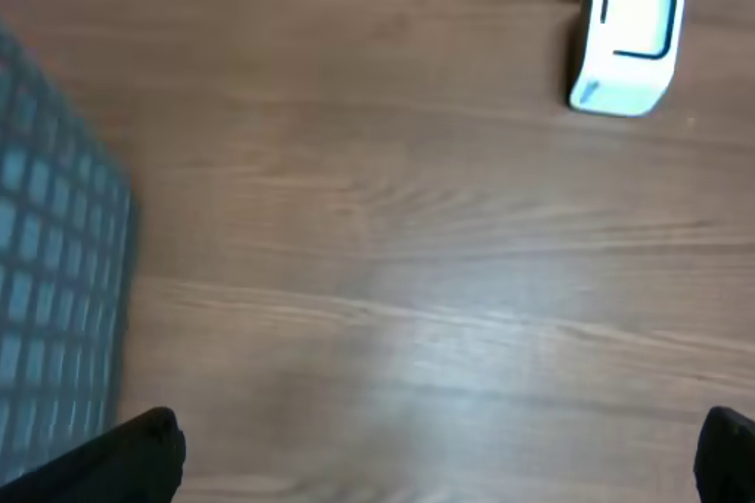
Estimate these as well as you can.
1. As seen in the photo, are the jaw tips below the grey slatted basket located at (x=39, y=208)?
yes
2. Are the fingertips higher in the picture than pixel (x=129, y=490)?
yes
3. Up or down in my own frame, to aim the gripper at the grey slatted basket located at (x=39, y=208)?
down
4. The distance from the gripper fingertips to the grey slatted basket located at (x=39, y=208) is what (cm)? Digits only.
30.7
